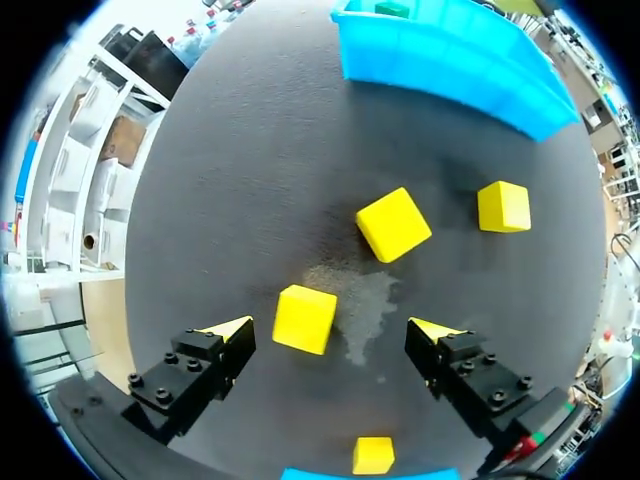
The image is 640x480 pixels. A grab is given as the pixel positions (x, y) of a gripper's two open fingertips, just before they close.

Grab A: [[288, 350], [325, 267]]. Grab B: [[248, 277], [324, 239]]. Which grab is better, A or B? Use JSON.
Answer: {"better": "A", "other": "misses"}

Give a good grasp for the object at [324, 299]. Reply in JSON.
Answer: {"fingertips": [[270, 301], [350, 324]]}

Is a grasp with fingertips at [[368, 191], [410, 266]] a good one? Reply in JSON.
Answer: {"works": true}

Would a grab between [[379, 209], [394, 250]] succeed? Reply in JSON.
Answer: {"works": false, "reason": "too_narrow"}

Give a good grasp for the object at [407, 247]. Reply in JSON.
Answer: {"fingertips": [[349, 251], [421, 208]]}

